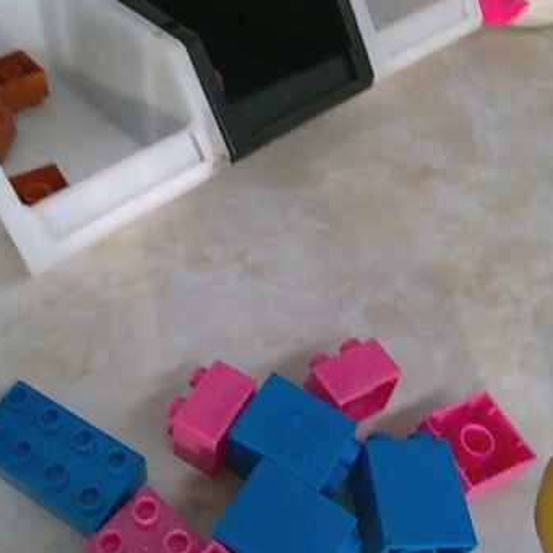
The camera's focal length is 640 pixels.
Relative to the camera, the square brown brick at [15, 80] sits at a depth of 385 mm.
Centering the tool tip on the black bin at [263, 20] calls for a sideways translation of 29 mm to the right.
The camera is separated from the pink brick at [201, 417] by 238 mm.
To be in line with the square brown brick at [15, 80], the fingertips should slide 124 mm to the left.
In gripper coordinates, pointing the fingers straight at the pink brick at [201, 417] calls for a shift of 6 mm to the left and 88 mm down.
